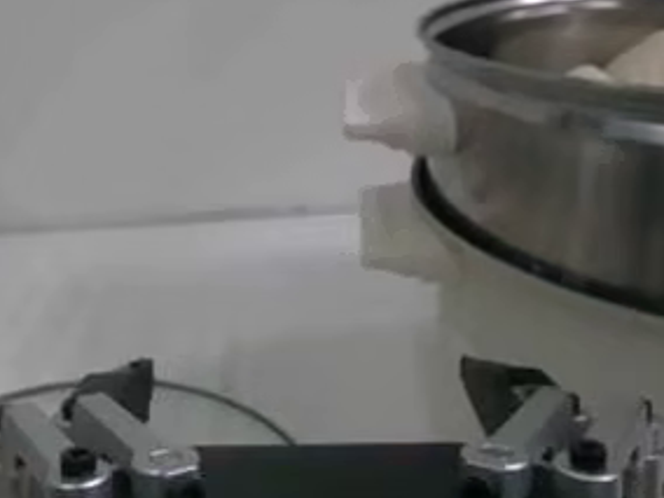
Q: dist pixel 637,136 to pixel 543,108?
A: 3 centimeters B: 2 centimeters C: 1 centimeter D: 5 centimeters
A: A
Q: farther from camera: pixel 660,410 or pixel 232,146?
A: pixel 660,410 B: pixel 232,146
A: B
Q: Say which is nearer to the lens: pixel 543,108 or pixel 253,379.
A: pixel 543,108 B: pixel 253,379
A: A
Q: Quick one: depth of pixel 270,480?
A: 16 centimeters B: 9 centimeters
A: A
